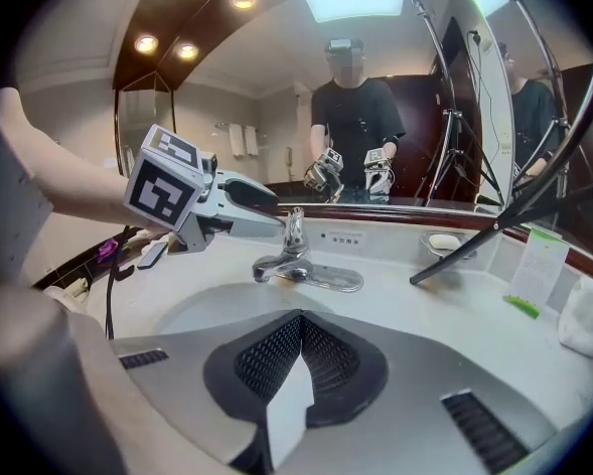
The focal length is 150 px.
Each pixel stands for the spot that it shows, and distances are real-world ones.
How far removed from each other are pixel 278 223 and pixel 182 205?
121 millimetres

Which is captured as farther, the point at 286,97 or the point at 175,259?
the point at 286,97

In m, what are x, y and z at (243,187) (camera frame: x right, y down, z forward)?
(-0.084, -0.077, 0.225)

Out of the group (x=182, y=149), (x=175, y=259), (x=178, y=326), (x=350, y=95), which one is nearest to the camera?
(x=182, y=149)

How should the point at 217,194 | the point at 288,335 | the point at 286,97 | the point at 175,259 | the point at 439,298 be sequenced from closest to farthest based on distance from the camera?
1. the point at 288,335
2. the point at 217,194
3. the point at 439,298
4. the point at 175,259
5. the point at 286,97

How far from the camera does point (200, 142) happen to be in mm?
1179

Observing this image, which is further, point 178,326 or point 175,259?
point 175,259

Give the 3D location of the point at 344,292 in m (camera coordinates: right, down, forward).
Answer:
(0.091, 0.105, 0.274)

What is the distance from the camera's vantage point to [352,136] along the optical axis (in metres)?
0.768

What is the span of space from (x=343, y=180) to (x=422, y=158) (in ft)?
3.037

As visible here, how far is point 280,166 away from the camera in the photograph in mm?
1891

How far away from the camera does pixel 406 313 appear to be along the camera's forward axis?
0.661 feet

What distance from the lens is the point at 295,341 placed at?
0.094 meters

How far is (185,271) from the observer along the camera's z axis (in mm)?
413

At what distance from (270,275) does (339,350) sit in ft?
0.562

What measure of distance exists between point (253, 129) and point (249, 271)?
6.189 feet

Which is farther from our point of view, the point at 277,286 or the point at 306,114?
the point at 306,114

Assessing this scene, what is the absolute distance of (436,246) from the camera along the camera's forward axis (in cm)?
20.9

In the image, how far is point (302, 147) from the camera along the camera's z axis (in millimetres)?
1687

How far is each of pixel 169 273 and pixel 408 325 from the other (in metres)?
0.621

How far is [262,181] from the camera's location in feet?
6.463

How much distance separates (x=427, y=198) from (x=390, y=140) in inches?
23.07

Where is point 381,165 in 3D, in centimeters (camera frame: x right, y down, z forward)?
(34.1, -29.1, 52.8)
